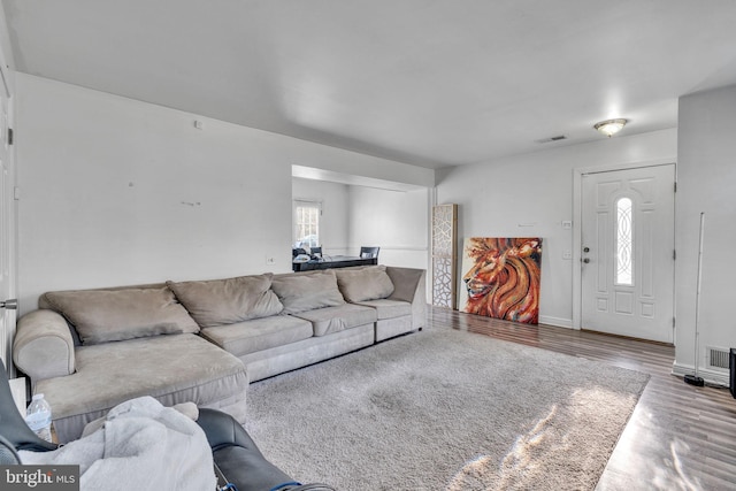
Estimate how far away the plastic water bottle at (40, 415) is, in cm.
142.6
